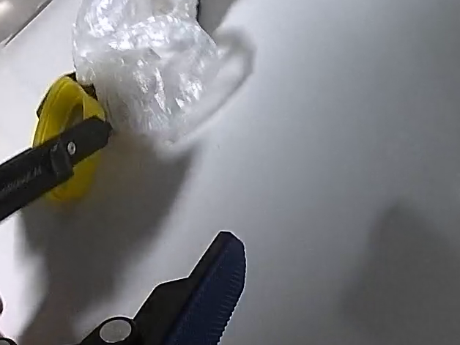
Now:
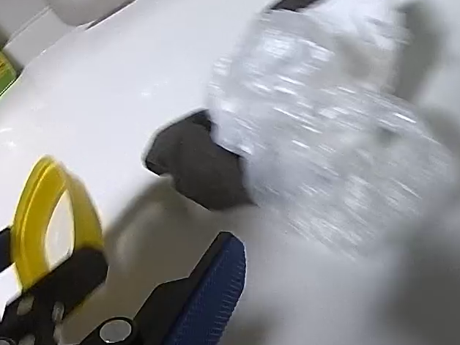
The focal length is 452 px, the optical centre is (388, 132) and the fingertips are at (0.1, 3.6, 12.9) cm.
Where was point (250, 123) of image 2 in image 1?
[95, 59]
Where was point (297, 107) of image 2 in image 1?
[120, 40]
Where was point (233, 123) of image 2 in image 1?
[85, 63]
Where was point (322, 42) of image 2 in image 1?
out of view
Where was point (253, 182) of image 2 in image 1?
[106, 107]
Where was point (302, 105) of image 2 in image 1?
[123, 37]
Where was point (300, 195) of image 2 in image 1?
[132, 105]
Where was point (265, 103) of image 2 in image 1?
[102, 42]
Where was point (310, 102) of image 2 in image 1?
[129, 34]
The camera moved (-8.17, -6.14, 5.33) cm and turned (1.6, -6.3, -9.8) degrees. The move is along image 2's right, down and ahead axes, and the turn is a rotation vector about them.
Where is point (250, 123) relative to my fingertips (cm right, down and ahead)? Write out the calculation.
Match in image 1: (95, 59)
Lens distortion: too large to triangulate
Depth ≈ 19.5 cm
Right of the camera ≈ -6.2 cm
Down from the camera ≈ -0.4 cm
Offset = (right, down, depth) - fingertips = (-6.2, -0.4, 19.5) - (0.1, 3.6, 12.9) = (-6.3, -4.0, 6.6) cm
If I closed now, would that point be between the fingertips? no
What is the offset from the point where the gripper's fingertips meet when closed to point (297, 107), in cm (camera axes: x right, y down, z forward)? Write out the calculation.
Match in image 1: (120, 40)
Lens distortion: too large to triangulate
Depth ≈ 19.1 cm
Right of the camera ≈ -4.0 cm
Down from the camera ≈ -1.1 cm
Offset = (right, down, depth) - fingertips = (-4.0, -1.1, 19.1) - (0.1, 3.6, 12.9) = (-4.1, -4.7, 6.2) cm
If I closed now, would that point be between the fingertips? no
